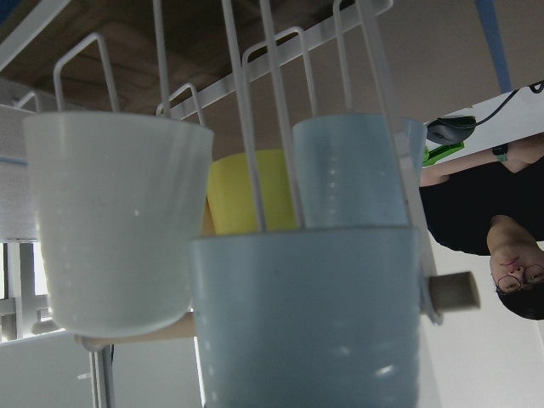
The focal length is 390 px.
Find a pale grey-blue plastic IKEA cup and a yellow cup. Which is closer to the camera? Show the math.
Pale grey-blue plastic IKEA cup: at (307, 314), depth: about 9.5 cm
Yellow cup: at (229, 187), depth: about 23.7 cm
Compare the depths: 9.5 < 23.7
Answer: pale grey-blue plastic IKEA cup
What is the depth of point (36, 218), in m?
0.149
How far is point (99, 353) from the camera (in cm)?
77.9
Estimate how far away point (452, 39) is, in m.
0.296
